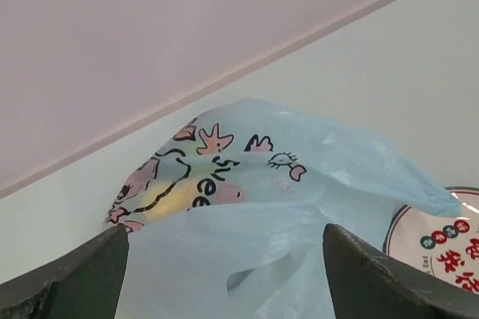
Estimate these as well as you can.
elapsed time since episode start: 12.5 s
### left or right for the spot at column 166, row 207
Pretty sure it's left.

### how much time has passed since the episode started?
12.5 seconds have passed since the episode started.

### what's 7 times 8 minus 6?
it's 50

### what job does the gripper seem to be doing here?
probably handling a thin, crumpled sheet

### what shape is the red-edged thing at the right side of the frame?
It looks round, with a curved edge, though part of it is cut off by the frame.

### Forward distance along the gripper's pointing direction, fingertips to the spot at column 166, row 207? Use inches.
It's 8.8in.

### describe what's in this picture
A thin, crumpled light blue sheet with cartoon-like drawings lies on a pale surface between two dark gripper fingers, with part of a round item with red markings at the right.

